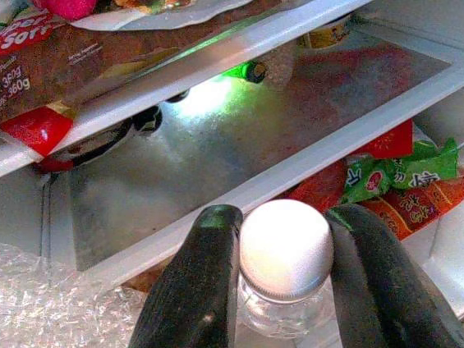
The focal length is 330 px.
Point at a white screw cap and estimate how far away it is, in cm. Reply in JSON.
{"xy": [287, 245], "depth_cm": 8.9}
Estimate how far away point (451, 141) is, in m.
0.423
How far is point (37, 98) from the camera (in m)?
0.176
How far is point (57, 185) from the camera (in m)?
0.436
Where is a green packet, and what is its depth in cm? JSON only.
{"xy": [370, 176], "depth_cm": 44.3}
